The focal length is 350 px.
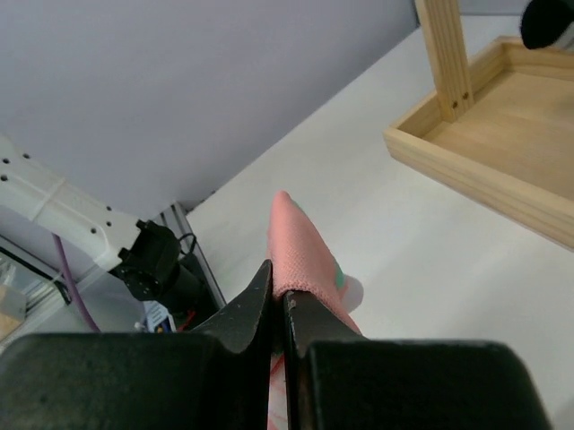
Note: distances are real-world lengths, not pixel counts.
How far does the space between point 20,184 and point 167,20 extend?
1.343 feet

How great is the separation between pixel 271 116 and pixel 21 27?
0.457m

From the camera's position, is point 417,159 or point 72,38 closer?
point 417,159

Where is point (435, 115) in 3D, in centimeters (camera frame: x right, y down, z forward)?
(22.1, -15.4, 52.1)

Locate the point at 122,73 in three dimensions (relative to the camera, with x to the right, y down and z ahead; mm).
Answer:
(-298, -261, 630)

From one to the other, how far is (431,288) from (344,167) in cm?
26.7

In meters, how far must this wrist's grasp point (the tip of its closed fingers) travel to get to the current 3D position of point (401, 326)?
0.266

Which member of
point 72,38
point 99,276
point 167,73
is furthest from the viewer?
point 99,276

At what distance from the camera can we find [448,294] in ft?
1.189

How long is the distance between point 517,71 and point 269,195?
43.2 cm

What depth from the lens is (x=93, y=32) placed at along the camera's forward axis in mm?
585

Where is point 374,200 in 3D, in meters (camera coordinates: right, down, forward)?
(0.125, -0.025, 0.501)

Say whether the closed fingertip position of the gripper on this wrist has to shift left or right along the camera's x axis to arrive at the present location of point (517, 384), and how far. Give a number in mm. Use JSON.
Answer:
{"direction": "right", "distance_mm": 25}

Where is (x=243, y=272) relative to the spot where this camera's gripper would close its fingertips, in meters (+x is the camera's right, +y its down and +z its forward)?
(-0.062, 0.063, 0.386)

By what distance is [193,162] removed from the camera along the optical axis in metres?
0.764

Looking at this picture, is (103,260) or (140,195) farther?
(140,195)

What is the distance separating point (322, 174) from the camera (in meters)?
0.599

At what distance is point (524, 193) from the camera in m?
0.340

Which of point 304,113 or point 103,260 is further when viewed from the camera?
point 304,113

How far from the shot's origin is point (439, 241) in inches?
16.06

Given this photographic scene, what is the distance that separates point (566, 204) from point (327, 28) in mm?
614

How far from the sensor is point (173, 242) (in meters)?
0.481

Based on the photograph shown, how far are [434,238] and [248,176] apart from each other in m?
0.406

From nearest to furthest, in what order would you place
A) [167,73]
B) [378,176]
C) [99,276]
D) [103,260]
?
[103,260], [378,176], [167,73], [99,276]

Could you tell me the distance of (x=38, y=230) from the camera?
2.246 feet

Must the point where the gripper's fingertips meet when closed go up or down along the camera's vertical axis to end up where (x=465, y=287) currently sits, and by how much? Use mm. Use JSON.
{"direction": "down", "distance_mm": 51}

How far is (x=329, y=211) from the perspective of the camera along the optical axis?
0.529 meters
